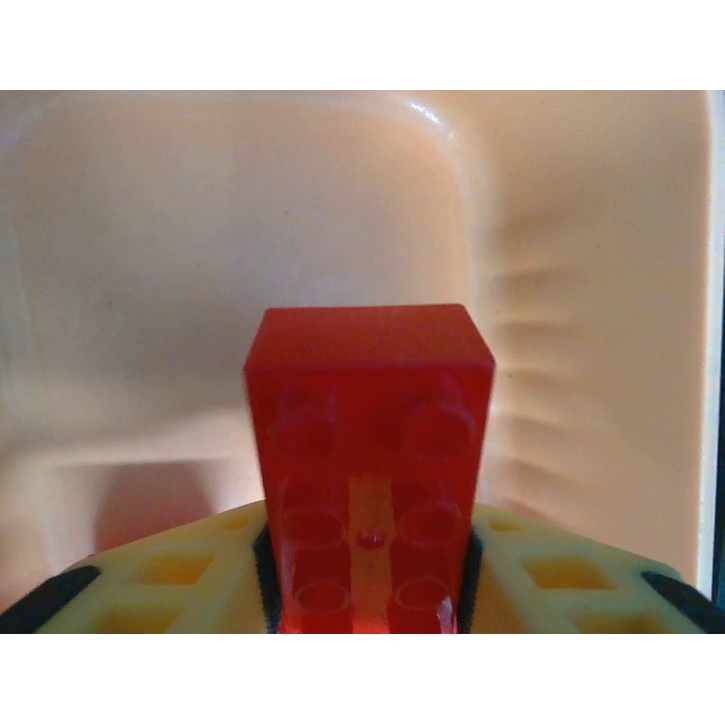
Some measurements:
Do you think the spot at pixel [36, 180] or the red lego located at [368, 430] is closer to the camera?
The red lego located at [368, 430] is in front.
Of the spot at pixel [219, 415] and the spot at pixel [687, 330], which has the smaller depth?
Should be the spot at pixel [687, 330].
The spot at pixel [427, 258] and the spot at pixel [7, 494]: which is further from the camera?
The spot at pixel [427, 258].
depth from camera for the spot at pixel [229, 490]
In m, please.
0.121 meters from the camera.
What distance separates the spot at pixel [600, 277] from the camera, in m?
About 0.113 meters from the camera.
